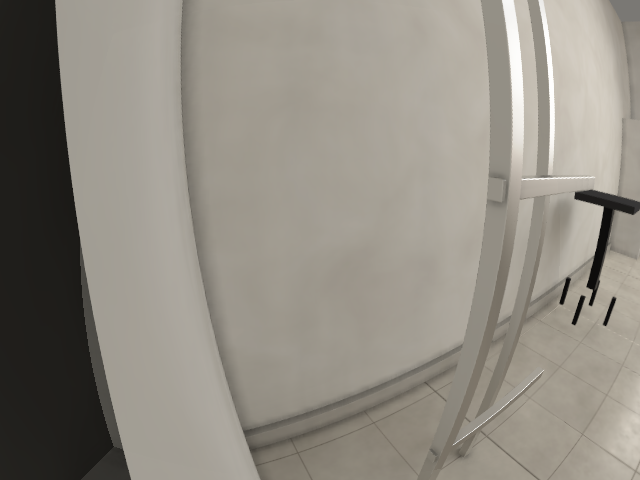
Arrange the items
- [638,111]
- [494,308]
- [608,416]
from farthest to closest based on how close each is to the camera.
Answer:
[638,111] > [608,416] > [494,308]

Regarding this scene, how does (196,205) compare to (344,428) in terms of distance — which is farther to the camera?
(344,428)

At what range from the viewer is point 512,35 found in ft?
0.70

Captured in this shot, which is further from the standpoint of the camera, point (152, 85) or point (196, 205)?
point (196, 205)

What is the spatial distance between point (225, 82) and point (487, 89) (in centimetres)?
89.3

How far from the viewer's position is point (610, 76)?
1557 mm

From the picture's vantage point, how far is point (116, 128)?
0.03 metres

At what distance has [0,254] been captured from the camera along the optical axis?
0.07 metres

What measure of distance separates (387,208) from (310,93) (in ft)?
1.24

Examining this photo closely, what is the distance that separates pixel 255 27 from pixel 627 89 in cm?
418.0

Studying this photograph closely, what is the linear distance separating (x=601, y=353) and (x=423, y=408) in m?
1.08

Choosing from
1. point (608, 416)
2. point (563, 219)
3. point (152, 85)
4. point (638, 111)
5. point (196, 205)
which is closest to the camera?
point (152, 85)

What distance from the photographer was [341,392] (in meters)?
0.98

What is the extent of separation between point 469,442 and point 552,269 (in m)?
1.35

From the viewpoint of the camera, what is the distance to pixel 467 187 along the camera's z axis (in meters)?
0.96

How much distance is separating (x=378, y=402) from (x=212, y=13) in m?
1.32

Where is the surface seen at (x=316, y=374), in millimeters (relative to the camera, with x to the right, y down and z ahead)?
(-11, 428, 908)

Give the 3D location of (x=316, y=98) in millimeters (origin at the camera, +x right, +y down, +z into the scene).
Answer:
(-8, -335, 670)

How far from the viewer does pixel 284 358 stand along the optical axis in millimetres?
838

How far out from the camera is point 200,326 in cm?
13.9

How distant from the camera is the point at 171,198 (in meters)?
0.10

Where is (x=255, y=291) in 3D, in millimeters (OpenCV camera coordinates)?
(-161, 128, 743)

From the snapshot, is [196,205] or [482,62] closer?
[196,205]
